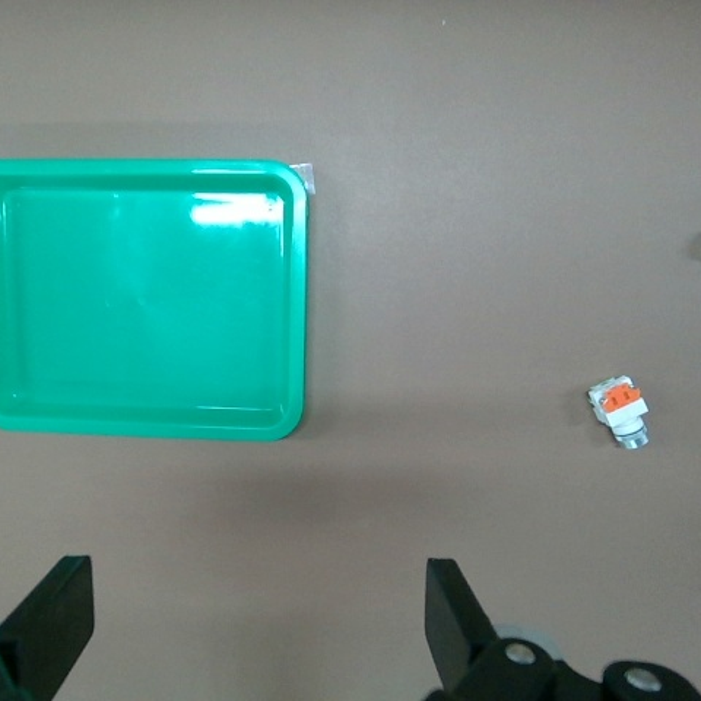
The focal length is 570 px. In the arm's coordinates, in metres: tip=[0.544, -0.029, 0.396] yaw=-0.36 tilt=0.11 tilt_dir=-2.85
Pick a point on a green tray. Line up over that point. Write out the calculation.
Green tray: pixel (138, 285)
Spot straight below the gripper: (321, 357)
Gap right in the picture ≈ -0.182 m
Gap up in the picture ≈ 0.074 m
Picture right, in the arm's axes = (cos(yaw), sin(yaw)) = (cos(-0.36), sin(-0.36)) = (0.936, -0.352)
Picture up, in the arm's axes = (-sin(yaw), cos(yaw)) = (0.352, 0.936)
Move = gap right · picture right + gap up · picture up = -0.182 · (0.936, -0.352) + 0.074 · (0.352, 0.936) = (-0.144, 0.133) m
New position = tip + move = (0.544, -0.029) + (-0.144, 0.133) = (0.400, 0.104) m
Distance to move = √((-0.144)² + 0.133²) = 0.196 m
Lined up before the move (within 0.02 m)? 0.196 ≥ 0.02, so no
